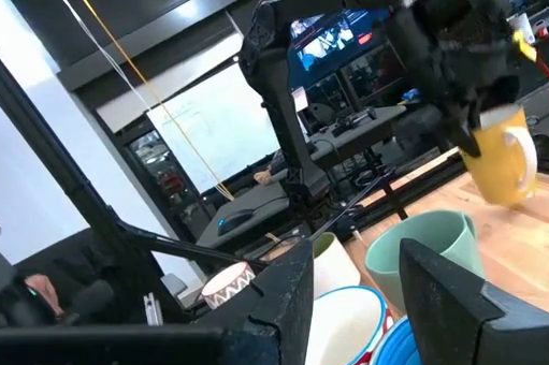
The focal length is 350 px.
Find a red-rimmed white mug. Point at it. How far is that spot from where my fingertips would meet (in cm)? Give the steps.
Where the fingertips would meet: pixel (360, 251), depth ≈ 10.9 cm
Red-rimmed white mug: pixel (235, 277), depth ≈ 52.2 cm
Forward = object depth - fingertip depth = 52.2 - 10.9 = 41.3 cm
Right of the fingertips ≈ -14.9 cm
Down from the fingertips ≈ 11.0 cm
Straight-line distance = √(forward² + right² + down²) = √(41.3² + (-14.9)² + 11.0²) = 45.3 cm
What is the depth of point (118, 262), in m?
0.657
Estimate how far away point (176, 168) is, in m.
3.029
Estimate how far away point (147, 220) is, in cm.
308.7
